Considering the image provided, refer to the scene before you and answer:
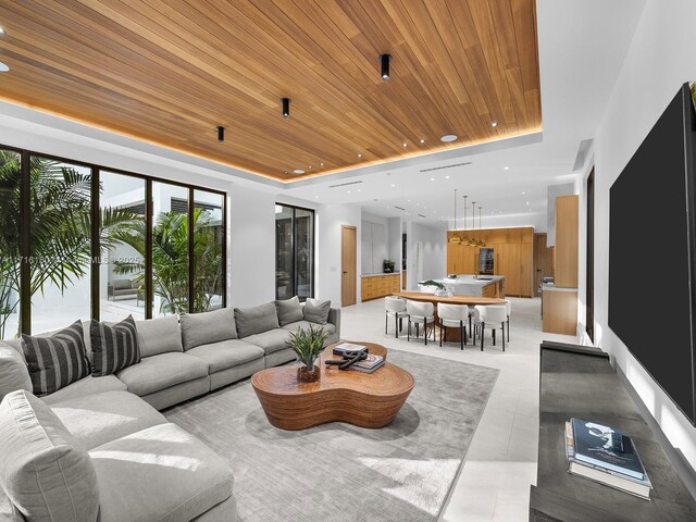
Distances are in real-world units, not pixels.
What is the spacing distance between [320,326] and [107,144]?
3674 millimetres

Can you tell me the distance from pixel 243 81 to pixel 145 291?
375cm

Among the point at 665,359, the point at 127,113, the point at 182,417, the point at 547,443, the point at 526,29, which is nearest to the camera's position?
the point at 665,359

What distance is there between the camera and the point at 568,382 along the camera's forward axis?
2.15 meters

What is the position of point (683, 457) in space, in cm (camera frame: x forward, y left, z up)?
(132, -134, -79)

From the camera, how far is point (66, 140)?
4.08 m

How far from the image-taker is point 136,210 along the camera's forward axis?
5.07 m

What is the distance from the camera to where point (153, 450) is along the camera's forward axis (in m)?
1.72

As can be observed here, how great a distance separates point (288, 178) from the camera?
6785 mm

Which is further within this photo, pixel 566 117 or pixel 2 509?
pixel 566 117

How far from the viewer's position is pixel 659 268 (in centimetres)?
120

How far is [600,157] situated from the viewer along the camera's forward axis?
10.8 feet

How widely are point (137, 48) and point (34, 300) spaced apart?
336cm

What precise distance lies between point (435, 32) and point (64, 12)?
8.01 feet

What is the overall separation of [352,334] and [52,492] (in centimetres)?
532

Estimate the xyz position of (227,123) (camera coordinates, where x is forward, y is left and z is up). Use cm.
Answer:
(395, 144, 165)

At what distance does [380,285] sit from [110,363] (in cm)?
925

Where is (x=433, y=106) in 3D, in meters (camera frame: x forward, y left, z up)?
(3.46, -0.90, 1.63)

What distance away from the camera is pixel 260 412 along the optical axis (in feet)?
10.1

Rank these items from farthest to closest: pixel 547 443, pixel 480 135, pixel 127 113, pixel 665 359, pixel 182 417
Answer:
pixel 480 135 → pixel 127 113 → pixel 182 417 → pixel 547 443 → pixel 665 359

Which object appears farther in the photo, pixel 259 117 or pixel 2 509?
pixel 259 117

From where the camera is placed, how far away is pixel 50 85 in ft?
9.94

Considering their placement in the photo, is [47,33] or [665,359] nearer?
[665,359]
